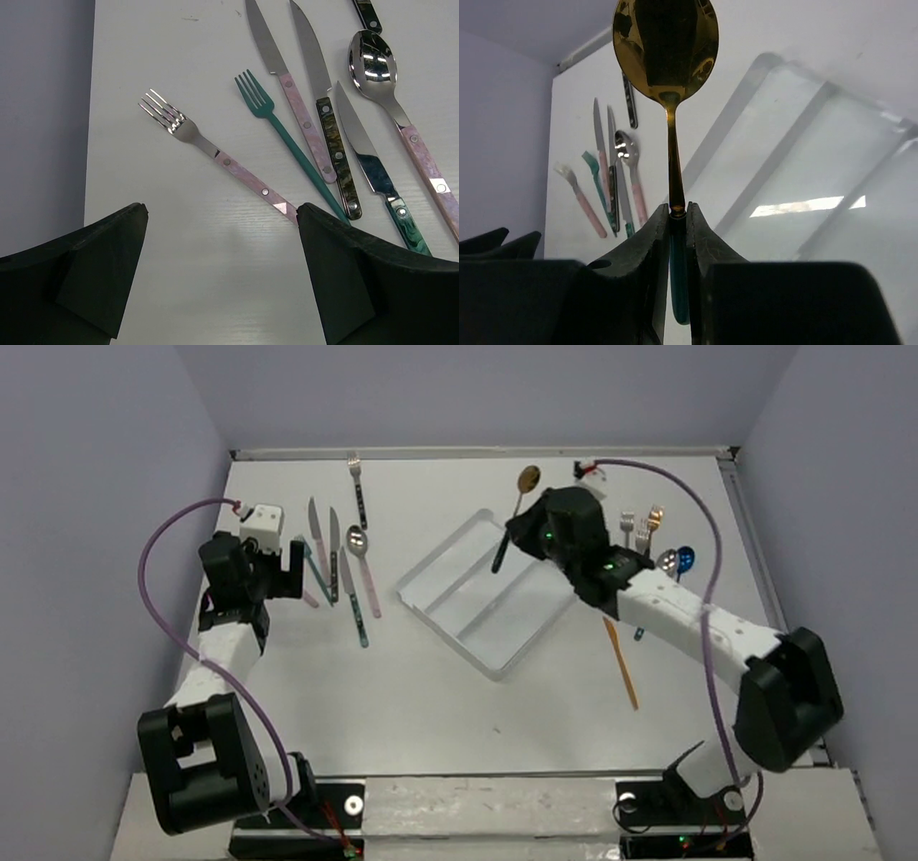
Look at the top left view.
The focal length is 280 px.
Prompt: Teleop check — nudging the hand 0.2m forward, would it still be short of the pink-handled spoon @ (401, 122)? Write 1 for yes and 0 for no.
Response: 0

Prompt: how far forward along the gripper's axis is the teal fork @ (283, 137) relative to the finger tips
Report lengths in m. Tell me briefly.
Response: Approximately 0.113m.

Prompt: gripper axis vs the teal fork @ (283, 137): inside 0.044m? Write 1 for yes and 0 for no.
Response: 0

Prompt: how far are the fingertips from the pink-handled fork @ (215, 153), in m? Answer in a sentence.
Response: It measures 0.133m.

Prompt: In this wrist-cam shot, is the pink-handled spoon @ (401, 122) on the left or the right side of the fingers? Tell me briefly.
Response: Right, judging by the image.

